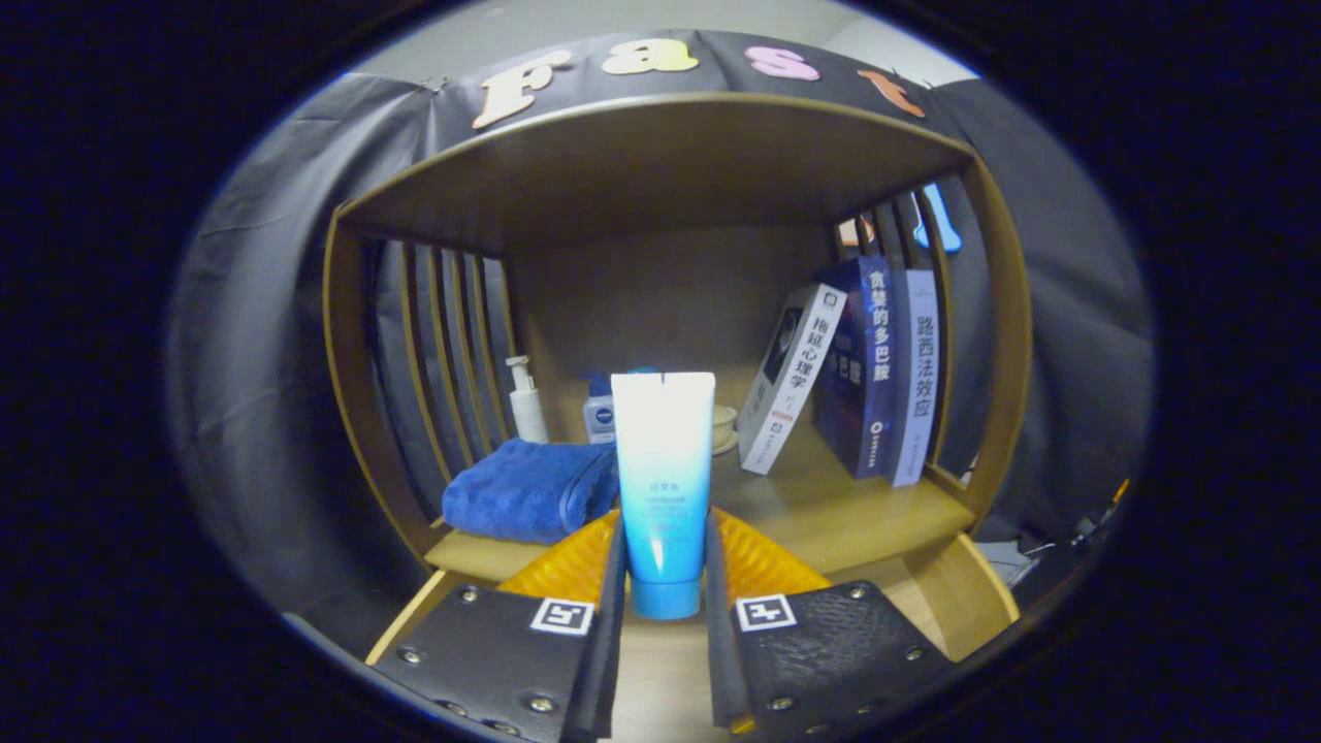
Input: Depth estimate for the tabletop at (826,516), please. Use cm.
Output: 27.0cm
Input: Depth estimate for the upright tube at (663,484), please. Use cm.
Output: 11.5cm
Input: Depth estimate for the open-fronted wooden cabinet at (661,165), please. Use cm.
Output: 23.5cm
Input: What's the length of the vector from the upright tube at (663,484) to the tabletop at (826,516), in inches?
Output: 9.4in
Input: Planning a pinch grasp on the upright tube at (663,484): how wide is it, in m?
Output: 0.033m
